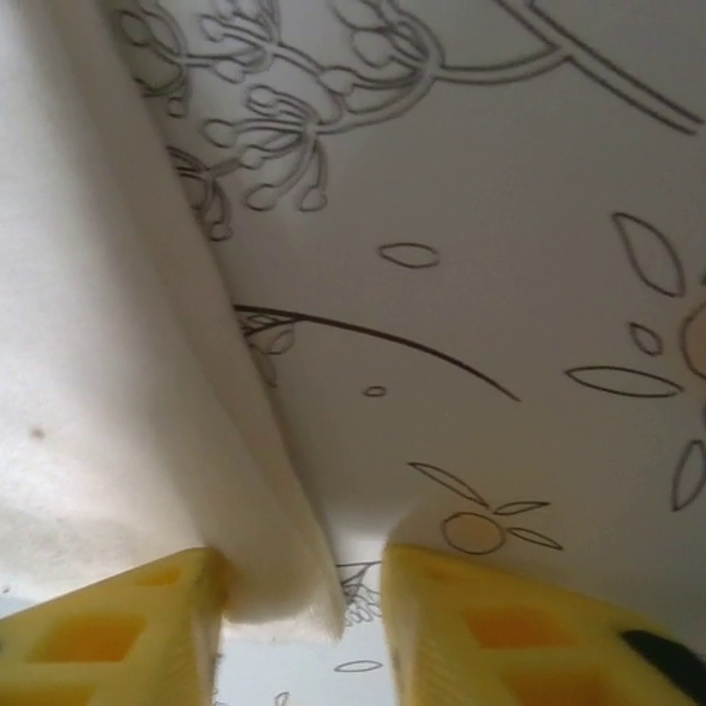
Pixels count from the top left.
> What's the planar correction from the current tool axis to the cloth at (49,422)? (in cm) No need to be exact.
Left: 4 cm, then up: 2 cm.
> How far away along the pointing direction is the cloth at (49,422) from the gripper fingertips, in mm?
11 mm.
